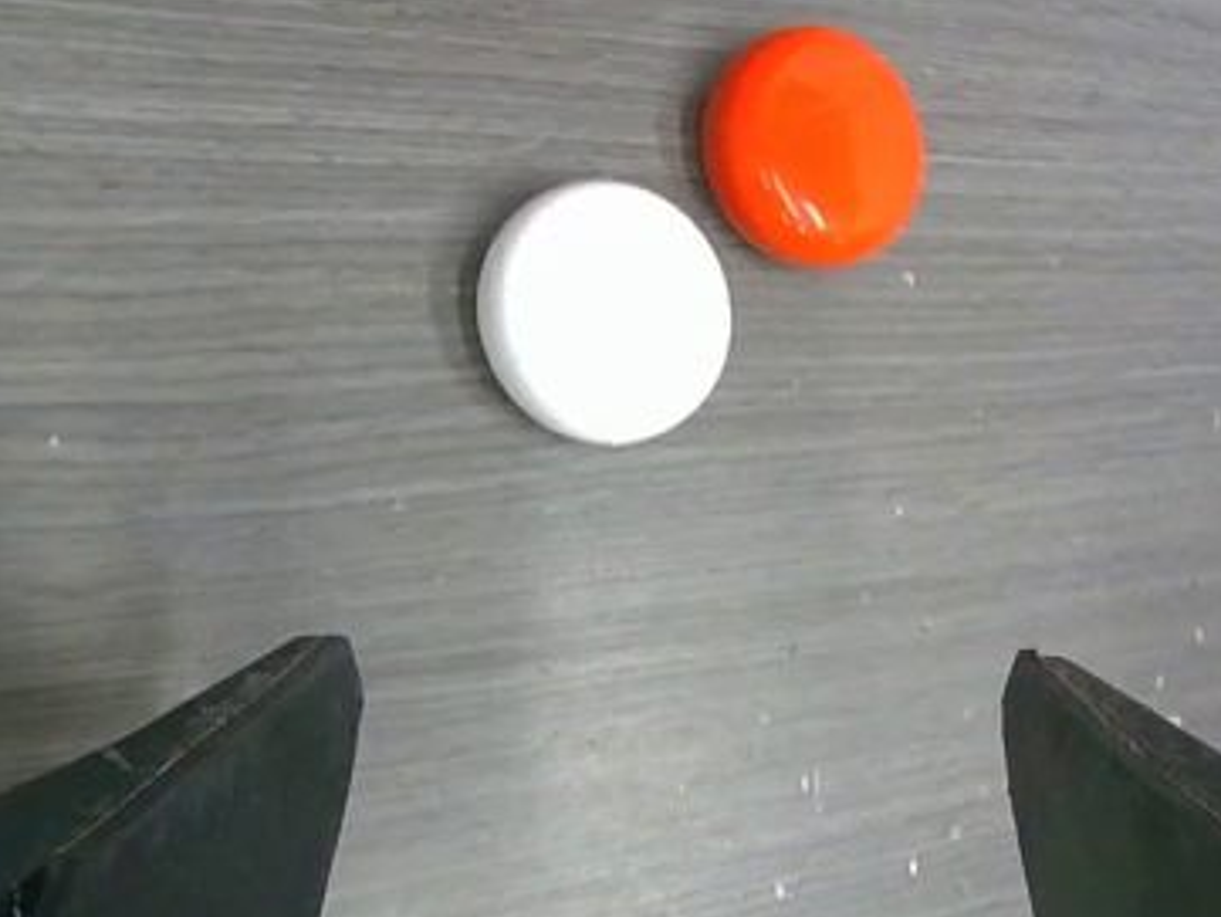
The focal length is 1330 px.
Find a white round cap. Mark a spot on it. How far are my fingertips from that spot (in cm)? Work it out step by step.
Where the fingertips would meet: pixel (673, 670), depth ≈ 14.9 cm
White round cap: pixel (600, 296), depth ≈ 24.3 cm
Forward = object depth - fingertip depth = 24.3 - 14.9 = 9.4 cm
Right of the fingertips ≈ -1.5 cm
Down from the fingertips ≈ -5.8 cm
Distance = √(forward² + right² + down²) = √(9.4² + (-1.5)² + (-5.8)²) = 11.1 cm
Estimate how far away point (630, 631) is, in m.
0.261
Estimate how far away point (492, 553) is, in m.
0.249
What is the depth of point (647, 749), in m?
0.262
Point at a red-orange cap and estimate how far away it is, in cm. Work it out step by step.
Location: (810, 126)
Opposite edges: (813, 28), (813, 265)
Size in pixels = 265 - 28 = 237 px
True size ≈ 4.7 cm
Distance from the camera = focal length × true size / size in pixels = 1330 × 4.7 / 237 = 26.4 cm
